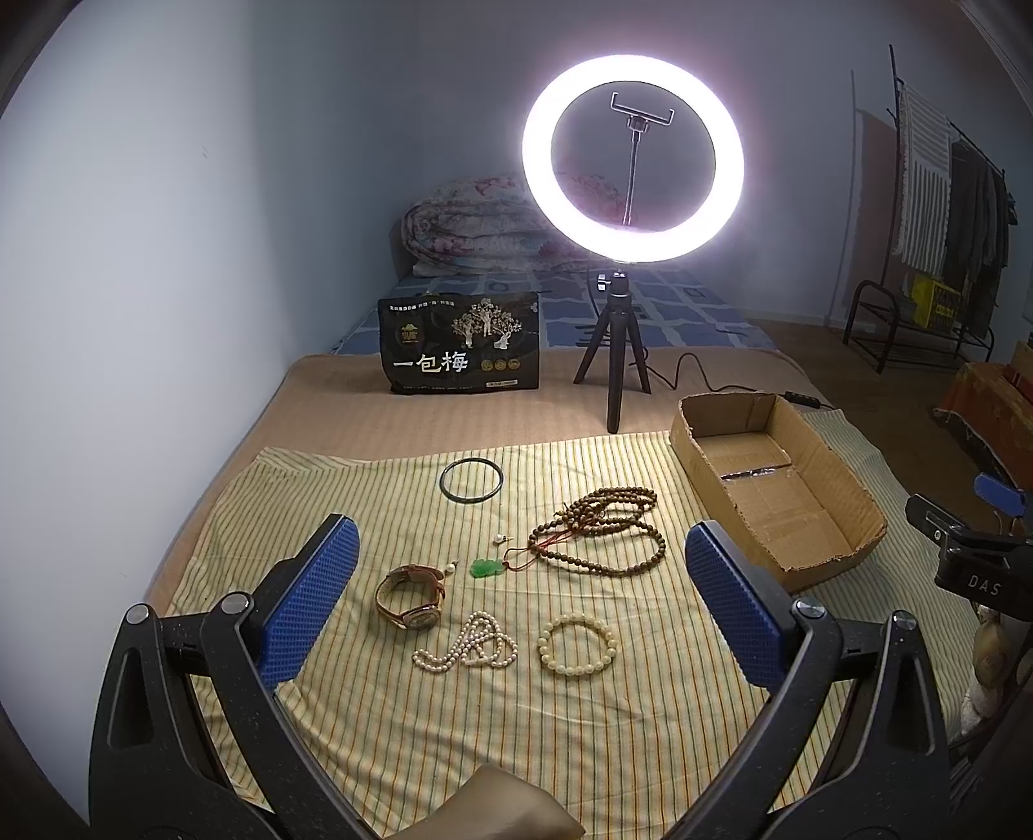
- What would you say the width of the dark printed bag is in inches? Answer in JSON.
- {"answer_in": 5.7}
- At what distance from the camera does the dark printed bag appear in inches? Answer in JSON.
- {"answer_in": 22.2}
- Which one is farther, camera-wise: the cardboard box at 798,512 or the striped cloth at 654,701? Answer in JSON.
- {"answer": "cardboard box"}
